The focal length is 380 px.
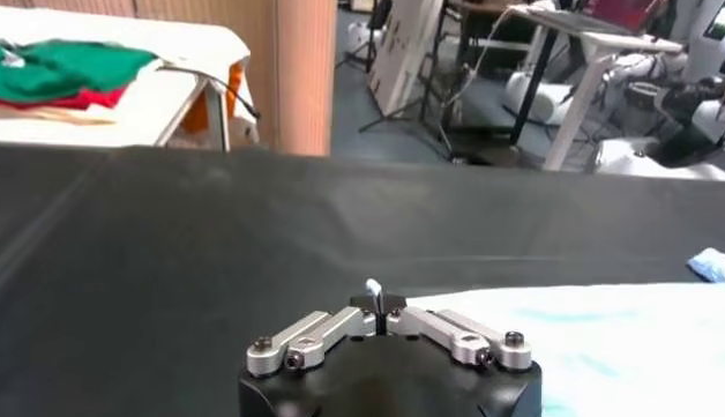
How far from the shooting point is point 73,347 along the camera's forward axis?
230 mm

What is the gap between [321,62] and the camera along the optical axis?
1317mm

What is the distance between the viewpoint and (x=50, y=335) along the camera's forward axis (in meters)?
0.23

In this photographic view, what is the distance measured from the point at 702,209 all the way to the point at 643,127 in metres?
2.86

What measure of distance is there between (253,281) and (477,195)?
0.25m

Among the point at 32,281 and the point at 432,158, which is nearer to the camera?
the point at 32,281

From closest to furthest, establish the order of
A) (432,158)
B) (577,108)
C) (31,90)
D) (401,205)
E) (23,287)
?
(23,287), (401,205), (31,90), (577,108), (432,158)

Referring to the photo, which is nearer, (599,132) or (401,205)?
(401,205)

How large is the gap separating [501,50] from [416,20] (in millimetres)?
1811

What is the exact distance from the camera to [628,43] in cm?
130.1

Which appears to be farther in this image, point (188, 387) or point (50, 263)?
point (50, 263)

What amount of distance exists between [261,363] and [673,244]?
427 millimetres

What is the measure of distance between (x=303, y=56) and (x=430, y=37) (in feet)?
3.43

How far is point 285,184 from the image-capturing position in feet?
1.28

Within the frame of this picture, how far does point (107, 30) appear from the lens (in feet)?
2.04

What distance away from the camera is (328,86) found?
1333 mm

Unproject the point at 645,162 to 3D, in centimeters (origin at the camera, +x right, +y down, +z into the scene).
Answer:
(133.9, -21.7, 177.7)

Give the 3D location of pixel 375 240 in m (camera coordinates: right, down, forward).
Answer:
(0.012, 0.029, 0.337)

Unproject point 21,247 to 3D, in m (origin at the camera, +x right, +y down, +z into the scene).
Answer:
(-0.261, 0.030, 0.287)

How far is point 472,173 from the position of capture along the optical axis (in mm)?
447

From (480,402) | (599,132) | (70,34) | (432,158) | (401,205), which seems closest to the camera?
(480,402)

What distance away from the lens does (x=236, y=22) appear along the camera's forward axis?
4.932ft

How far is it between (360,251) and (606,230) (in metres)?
0.26
